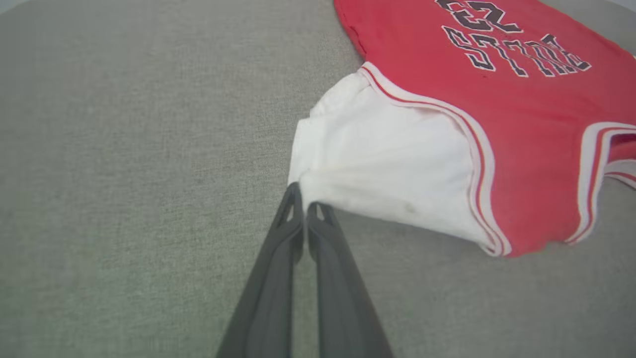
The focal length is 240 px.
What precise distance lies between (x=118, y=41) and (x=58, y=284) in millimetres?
211

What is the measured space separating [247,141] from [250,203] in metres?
0.045

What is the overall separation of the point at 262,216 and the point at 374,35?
20.1 cm

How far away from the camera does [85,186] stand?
14.7 centimetres

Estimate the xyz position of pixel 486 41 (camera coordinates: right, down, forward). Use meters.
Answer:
(0.178, -0.137, 0.248)

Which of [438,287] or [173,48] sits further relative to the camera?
[173,48]

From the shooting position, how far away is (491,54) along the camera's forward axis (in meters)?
0.237

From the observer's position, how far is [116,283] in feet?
0.415

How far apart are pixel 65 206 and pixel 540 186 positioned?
31.7 cm

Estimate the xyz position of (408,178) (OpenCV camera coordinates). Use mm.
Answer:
(57, 4, 152)

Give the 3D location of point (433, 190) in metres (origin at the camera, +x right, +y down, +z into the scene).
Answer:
(0.073, 0.012, 0.153)

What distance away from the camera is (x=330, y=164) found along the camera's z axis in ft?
0.470

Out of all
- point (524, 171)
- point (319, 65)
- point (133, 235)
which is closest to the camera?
point (133, 235)

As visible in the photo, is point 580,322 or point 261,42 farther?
point 261,42

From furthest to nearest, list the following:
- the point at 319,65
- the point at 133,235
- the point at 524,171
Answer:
the point at 319,65
the point at 524,171
the point at 133,235

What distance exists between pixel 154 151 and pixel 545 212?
0.271 meters

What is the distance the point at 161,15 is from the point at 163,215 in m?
0.224

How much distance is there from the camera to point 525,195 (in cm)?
16.4

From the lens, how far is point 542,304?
0.472 feet

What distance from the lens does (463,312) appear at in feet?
0.454

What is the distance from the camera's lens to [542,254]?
156mm

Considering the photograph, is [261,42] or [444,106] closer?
[444,106]

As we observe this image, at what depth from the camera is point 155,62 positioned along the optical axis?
0.203 metres
